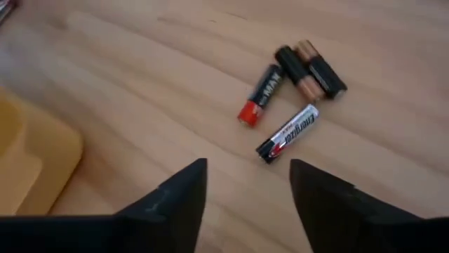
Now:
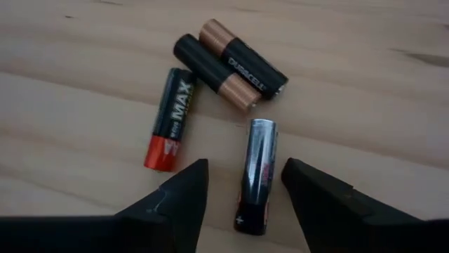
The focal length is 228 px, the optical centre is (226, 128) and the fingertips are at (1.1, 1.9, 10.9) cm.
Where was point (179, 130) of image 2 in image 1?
[265, 102]
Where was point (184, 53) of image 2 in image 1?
[281, 57]
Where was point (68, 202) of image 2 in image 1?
[183, 130]
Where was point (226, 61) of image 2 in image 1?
[308, 67]
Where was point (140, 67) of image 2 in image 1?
[249, 59]
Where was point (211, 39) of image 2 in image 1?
[302, 52]
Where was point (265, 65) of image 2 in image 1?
[333, 75]
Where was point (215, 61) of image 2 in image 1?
[300, 66]
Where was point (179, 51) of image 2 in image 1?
[278, 55]
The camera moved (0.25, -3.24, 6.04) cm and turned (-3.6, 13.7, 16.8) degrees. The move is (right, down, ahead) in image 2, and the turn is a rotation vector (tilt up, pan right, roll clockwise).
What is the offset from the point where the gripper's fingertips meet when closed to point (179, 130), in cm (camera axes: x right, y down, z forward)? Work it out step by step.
Match in image 1: (265, 102)
Lens distortion: small
Without the rotation = (265, 102) rotated by (3.6, -13.7, -16.8) degrees = (200, 86)
Disparity in y = 86 - 130 = -44 px
Pixels from centre = 86 - 128 = -42 px
Depth = (focal length × move down - pixels from centre × move ahead) / disparity = (228 × (-3.24) - (-42) × 6.04) / (-44) = (-738.72 - (-253.68)) / (-44) = -485.04 / (-44) = 11.0 cm
Right of the camera = (x - centre x) × depth / focal length = (179 - 226) × 11.0 / 228 = -2.3 cm
Down from the camera = (y - centre y) × depth / focal length = (130 - 128) × 11.0 / 228 = 0.1 cm
From the fingertips = (right, down, depth) - fingertips = (-2.3, 0.1, 11.0) - (1.1, 1.9, 10.9) = (-3.4, -1.8, 0.1) cm
Would closing now pinch that exact spot? maybe
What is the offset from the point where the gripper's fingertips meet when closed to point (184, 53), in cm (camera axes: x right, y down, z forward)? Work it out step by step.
Match in image 1: (281, 57)
Lens distortion: small
Without the rotation = (281, 57) rotated by (3.6, -13.7, -16.8) degrees = (202, 37)
Disparity in x = 202 - 184 = 18 px
Pixels from centre = 202 - 226 = -24 px
Depth = (focal length × move right - pixels from centre × move ahead) / disparity = (228 × 0.25 - (-24) × 6.04) / 18 = (57 - (-144.96)) / 18 = 201.96 / 18 = 11.2 cm
Right of the camera = (x - centre x) × depth / focal length = (184 - 226) × 11.2 / 228 = -2.1 cm
Down from the camera = (y - centre y) × depth / focal length = (53 - 128) × 11.2 / 228 = -3.7 cm
From the fingertips = (right, down, depth) - fingertips = (-2.1, -3.7, 11.2) - (1.1, 1.9, 10.9) = (-3.2, -5.6, 0.3) cm
Would closing now pinch that exact spot? no
